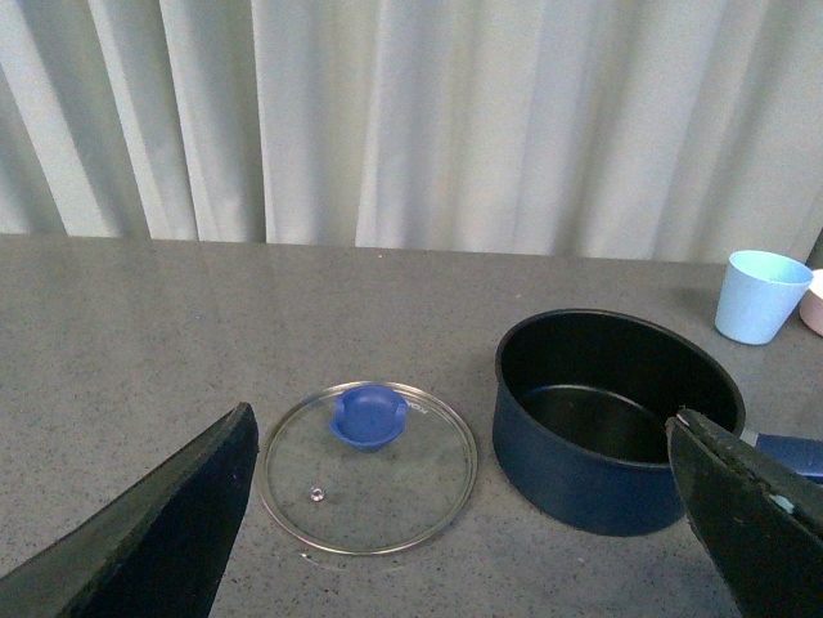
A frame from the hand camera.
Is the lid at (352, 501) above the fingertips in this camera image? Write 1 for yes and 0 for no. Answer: 0.
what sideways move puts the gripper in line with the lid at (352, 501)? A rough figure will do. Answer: Left: 0.05 metres.
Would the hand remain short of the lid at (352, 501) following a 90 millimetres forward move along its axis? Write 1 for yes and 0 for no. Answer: 1
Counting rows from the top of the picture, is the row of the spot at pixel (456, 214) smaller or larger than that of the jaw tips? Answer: Smaller.
